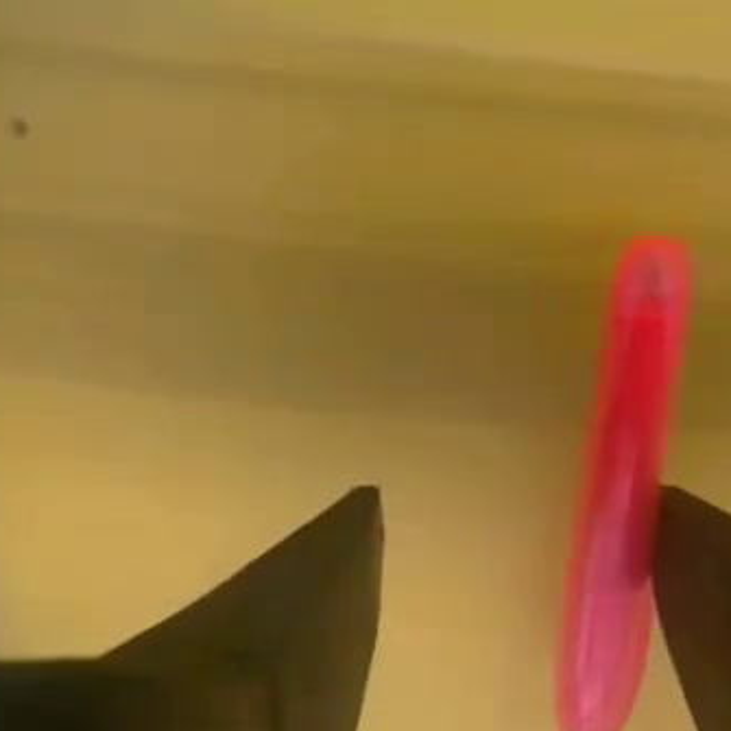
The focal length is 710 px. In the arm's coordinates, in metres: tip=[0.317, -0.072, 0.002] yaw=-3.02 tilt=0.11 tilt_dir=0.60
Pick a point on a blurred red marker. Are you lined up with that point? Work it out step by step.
Blurred red marker: at (616, 502)
Going straight down, the gripper lands at: (520, 474)
Offset right in the picture: about 0.016 m
Offset up in the picture: about -0.001 m
Picture right, in the arm's axes = (cos(yaw), sin(yaw)) = (cos(-3.02), sin(-3.02)) = (-0.993, -0.121)
Picture up, in the arm's axes = (-sin(yaw), cos(yaw)) = (0.121, -0.993)
Move = offset right * picture right + offset up * picture up = 0.016 * (-0.993, -0.121) + (-0.001) * (0.121, -0.993) = (-0.016, -0.001) m
Goal = tip + move = (0.317, -0.072) + (-0.016, -0.001) = (0.301, -0.073) m
Length of the move = sqrt((-0.016)^2 + (-0.001)^2) = 0.016 m
Lined up (within 0.02 m)? 0.016 < 0.02, so yes
